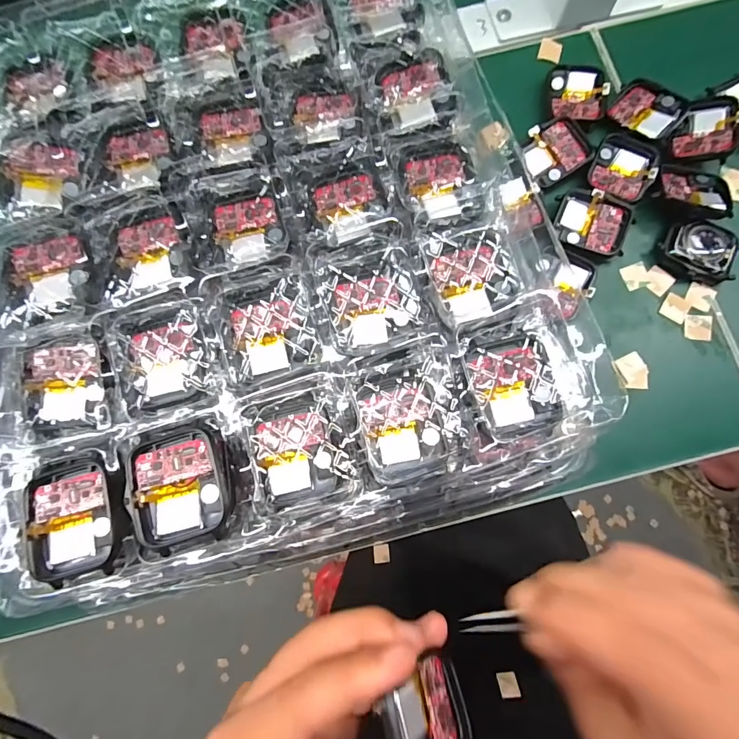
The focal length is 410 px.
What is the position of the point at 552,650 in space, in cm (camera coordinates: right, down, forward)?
(7.2, 11.1, 16.0)

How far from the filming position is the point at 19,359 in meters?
0.187

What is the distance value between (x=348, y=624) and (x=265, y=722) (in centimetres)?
4.3

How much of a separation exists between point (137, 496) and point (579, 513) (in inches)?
39.66

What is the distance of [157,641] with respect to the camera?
2.929 feet

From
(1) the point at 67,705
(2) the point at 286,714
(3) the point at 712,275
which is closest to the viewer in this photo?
(2) the point at 286,714

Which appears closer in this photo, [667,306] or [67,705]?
[667,306]

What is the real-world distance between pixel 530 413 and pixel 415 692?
0.121 m

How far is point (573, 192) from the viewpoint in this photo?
10.12 inches

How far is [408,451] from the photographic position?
0.603 feet

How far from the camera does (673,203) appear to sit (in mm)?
250

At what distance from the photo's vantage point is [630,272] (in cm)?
25.4

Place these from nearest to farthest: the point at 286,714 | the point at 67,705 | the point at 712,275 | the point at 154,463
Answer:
the point at 286,714 < the point at 154,463 < the point at 712,275 < the point at 67,705

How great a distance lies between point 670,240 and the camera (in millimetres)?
250

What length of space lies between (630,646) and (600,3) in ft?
1.250

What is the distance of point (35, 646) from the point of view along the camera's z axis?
90.1 centimetres

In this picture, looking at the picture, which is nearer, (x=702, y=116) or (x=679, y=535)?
(x=702, y=116)

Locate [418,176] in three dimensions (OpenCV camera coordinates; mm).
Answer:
(25, -98, 206)

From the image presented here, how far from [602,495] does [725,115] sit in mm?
883

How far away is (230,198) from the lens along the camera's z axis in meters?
0.204

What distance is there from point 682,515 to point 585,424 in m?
1.058

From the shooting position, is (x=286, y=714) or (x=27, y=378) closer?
(x=286, y=714)

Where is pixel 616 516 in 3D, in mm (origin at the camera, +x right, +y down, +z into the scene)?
(574, 341, 941)
